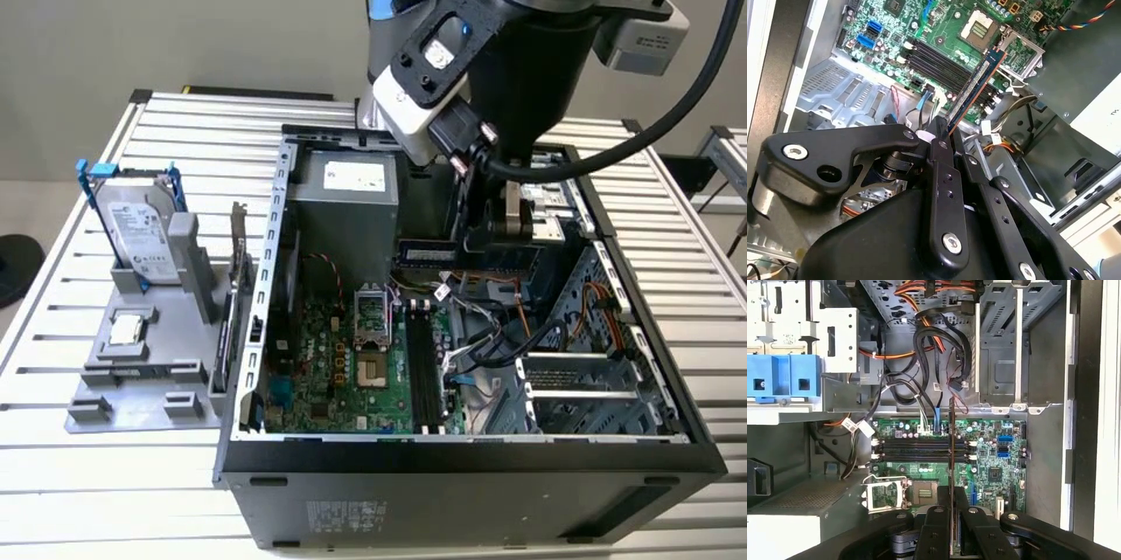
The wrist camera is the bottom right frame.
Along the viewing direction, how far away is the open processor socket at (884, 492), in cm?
37.1 centimeters
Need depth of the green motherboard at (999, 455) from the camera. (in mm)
353 millimeters
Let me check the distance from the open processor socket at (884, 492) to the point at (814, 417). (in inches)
6.4 inches
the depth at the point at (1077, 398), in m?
0.202 meters
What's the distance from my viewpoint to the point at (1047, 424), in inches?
11.5 inches
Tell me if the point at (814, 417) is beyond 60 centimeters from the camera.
no
